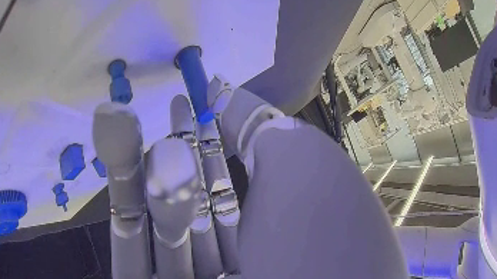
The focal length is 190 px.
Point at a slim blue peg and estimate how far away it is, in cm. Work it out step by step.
Pixel: (194, 86)
Edge pixels: (185, 48), (202, 123)
Span in pixels = √((202 − 185)² + (123 − 48)²) = 77 px
Real span ≈ 4.8 cm
Distance = focal length × real span / span in pixels = 190 × 4.8 / 77 = 11.8 cm
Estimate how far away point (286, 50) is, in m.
0.23
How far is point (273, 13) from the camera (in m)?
0.15
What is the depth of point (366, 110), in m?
2.68
